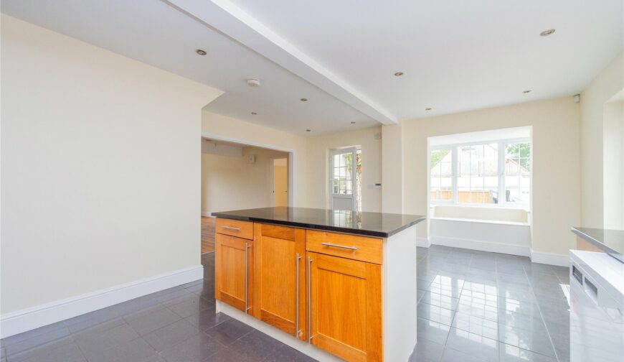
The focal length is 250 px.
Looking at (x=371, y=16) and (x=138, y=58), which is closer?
(x=371, y=16)

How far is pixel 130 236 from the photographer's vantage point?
8.24ft

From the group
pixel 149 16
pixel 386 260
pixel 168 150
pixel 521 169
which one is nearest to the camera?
pixel 386 260

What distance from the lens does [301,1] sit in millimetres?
1698

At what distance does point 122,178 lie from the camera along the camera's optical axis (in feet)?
8.07

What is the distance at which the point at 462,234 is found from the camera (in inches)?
179

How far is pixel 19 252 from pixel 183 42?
2131mm

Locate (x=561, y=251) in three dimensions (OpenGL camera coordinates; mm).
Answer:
(3602, -1018, -3547)

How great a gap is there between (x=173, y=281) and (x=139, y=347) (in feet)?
3.71

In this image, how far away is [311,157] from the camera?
20.9 ft

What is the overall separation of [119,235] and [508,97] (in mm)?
5119

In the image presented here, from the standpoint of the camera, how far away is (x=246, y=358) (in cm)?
163

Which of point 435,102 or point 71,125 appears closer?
point 71,125

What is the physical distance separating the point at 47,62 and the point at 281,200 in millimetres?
7238

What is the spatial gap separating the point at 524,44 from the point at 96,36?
12.3 feet

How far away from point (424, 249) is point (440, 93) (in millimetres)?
2677

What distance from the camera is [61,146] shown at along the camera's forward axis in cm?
211

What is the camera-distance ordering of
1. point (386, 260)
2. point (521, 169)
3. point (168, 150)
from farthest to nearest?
point (521, 169) → point (168, 150) → point (386, 260)

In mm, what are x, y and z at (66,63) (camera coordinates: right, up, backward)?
(-2129, 1016, -2133)

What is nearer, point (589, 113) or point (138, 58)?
point (138, 58)

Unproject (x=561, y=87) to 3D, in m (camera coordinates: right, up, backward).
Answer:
(3.18, 1.19, -3.14)

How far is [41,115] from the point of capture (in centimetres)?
201

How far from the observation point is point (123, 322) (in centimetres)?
206
